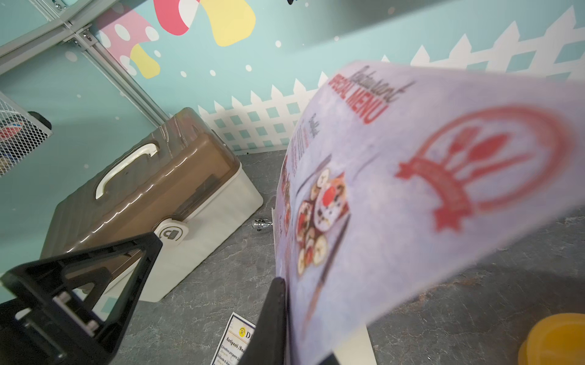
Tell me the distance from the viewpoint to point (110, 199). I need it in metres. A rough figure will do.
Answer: around 0.34 metres
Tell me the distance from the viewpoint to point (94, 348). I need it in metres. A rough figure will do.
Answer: around 0.12 metres
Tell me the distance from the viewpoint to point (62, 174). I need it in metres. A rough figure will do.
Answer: around 0.45 metres
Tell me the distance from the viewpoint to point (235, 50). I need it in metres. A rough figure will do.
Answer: around 0.45 metres
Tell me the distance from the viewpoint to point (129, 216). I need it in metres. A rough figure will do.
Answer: around 0.33 metres
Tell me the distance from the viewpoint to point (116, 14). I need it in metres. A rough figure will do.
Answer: around 0.44 metres
